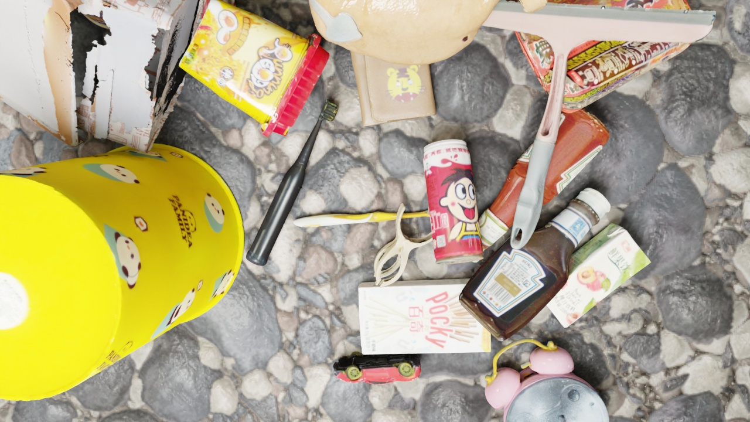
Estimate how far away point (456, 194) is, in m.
0.574
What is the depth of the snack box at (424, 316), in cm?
64.9
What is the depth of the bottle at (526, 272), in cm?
60.2
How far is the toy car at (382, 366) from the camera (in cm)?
64.9
